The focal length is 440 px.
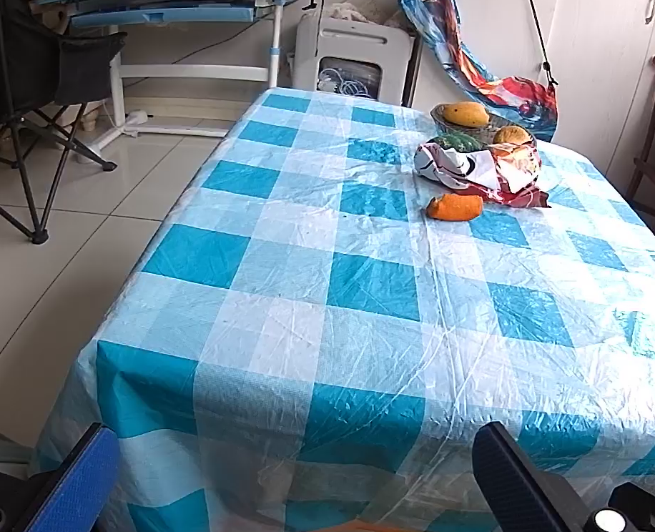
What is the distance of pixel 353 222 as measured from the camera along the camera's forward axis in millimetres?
323

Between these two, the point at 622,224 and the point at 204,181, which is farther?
the point at 622,224

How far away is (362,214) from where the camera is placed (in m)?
0.34

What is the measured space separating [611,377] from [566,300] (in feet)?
0.24

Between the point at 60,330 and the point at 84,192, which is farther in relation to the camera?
the point at 84,192

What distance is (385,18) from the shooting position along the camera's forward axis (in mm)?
1283

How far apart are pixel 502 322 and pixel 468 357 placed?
47 millimetres

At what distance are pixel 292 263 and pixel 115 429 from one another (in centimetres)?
14.3

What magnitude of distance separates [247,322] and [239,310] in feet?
0.04

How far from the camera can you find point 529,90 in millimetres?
1204

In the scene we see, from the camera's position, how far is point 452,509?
0.25m

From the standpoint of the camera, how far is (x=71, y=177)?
1186 millimetres

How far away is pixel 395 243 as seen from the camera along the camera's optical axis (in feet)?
1.01

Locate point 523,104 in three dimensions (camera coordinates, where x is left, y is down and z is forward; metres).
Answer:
(-0.616, -0.515, 1.225)

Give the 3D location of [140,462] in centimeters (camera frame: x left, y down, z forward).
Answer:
(10.2, 10.7, 20.9)

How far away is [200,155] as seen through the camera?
1372mm

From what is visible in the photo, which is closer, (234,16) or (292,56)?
(234,16)
